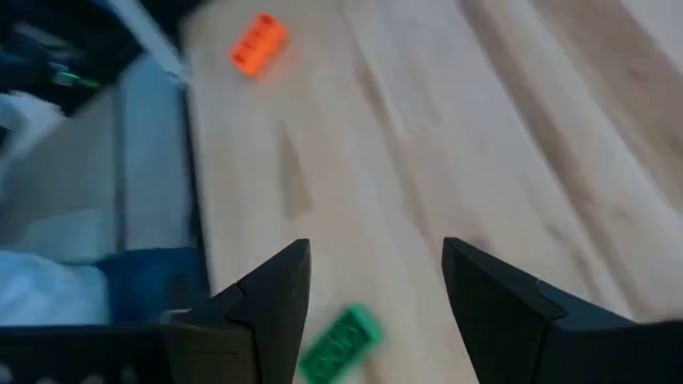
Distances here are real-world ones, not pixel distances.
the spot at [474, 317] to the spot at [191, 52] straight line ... 494 millimetres
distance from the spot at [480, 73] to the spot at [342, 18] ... 158 millimetres
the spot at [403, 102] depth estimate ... 291 millimetres
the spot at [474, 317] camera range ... 84 millimetres
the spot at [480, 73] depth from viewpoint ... 265 millimetres
